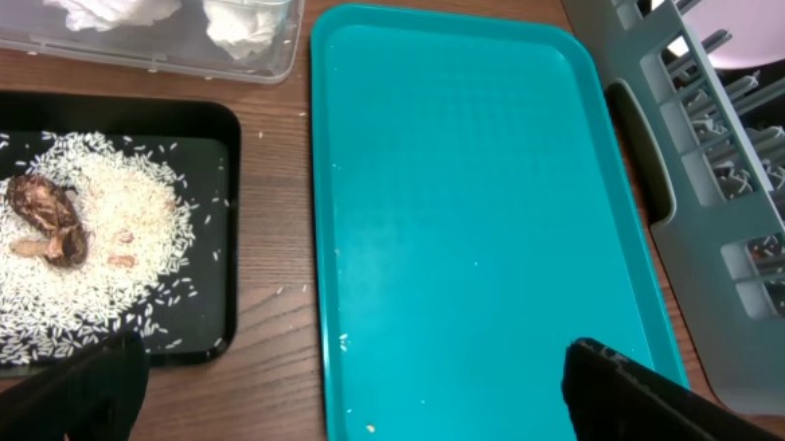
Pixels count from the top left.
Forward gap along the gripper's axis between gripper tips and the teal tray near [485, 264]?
Roughly 23.8 centimetres

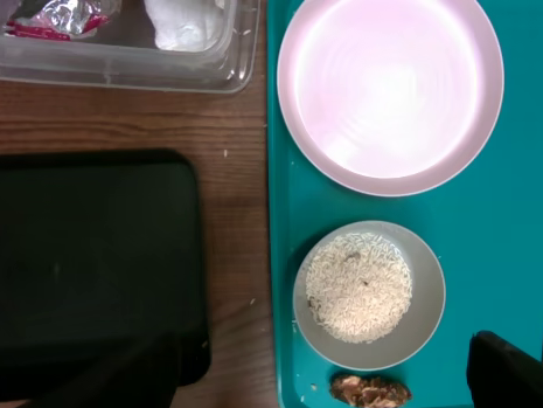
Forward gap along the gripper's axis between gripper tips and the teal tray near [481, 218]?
Roughly 23.6 centimetres

